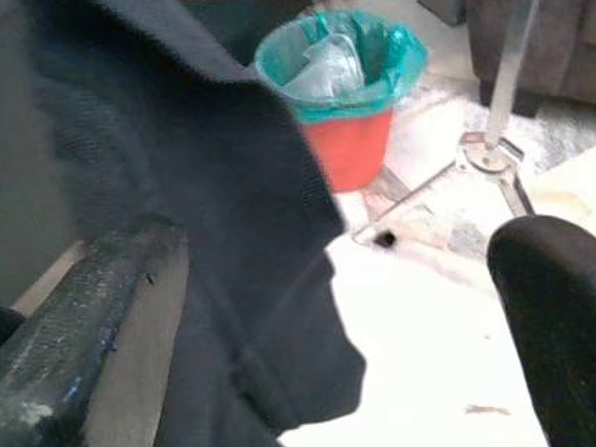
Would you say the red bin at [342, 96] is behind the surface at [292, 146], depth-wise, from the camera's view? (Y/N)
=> Y
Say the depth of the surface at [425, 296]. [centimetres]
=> approximately 91.8 cm
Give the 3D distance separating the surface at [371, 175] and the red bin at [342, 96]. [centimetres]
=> approximately 21.6 cm
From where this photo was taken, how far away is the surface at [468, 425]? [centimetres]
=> approximately 79.0 cm
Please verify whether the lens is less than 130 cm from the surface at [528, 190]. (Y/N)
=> Y
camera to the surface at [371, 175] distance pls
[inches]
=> approximately 41.5 in
